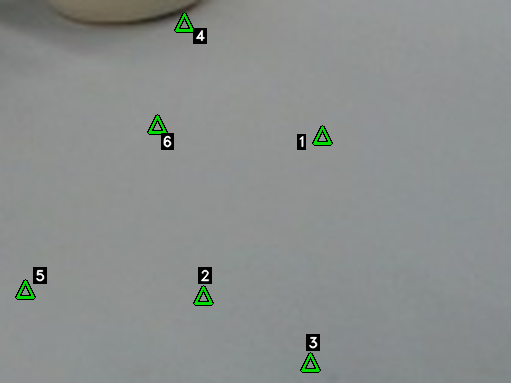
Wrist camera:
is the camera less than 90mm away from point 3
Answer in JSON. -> {"answer": false}
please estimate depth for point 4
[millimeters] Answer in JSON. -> {"answer_mm": 355}
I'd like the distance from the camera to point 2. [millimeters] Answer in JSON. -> {"answer_mm": 189}
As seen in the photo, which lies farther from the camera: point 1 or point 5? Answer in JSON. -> {"answer": "point 1"}
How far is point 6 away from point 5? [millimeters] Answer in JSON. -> {"answer_mm": 99}
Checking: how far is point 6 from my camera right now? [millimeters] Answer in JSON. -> {"answer_mm": 269}
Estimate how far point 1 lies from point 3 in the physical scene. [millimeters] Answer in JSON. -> {"answer_mm": 110}
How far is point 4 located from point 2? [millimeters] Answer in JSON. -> {"answer_mm": 205}
